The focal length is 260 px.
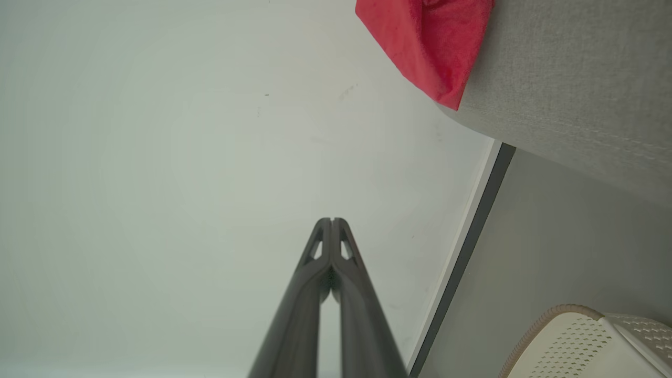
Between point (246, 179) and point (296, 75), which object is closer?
point (296, 75)

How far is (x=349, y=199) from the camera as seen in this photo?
64.6 cm

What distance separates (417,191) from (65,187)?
854 millimetres

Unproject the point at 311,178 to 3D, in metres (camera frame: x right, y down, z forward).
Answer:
(-0.058, -0.076, 0.615)

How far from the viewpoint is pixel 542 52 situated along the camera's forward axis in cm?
17.2

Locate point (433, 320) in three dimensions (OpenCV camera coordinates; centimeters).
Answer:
(33.0, 37.5, 85.3)

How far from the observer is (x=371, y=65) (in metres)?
0.512

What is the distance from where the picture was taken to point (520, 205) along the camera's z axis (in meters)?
0.599

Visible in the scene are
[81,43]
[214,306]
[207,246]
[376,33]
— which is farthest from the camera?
[214,306]

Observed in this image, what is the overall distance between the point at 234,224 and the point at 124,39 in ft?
1.434

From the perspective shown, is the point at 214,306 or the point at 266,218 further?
the point at 214,306

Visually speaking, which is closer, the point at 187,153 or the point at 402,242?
the point at 187,153

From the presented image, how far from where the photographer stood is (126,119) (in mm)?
525

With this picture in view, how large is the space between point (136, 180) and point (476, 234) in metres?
0.884

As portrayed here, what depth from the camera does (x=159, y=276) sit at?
722 millimetres

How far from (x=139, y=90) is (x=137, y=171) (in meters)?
0.183

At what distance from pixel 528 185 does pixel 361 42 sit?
488 mm

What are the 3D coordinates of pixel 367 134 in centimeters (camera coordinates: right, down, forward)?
(7.1, -17.0, 57.5)

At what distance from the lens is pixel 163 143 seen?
55.4cm

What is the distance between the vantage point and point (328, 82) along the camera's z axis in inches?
20.54

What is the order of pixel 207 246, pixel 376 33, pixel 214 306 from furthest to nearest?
1. pixel 214 306
2. pixel 207 246
3. pixel 376 33

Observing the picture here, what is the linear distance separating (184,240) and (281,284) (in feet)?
0.946

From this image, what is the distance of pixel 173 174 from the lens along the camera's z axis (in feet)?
1.928
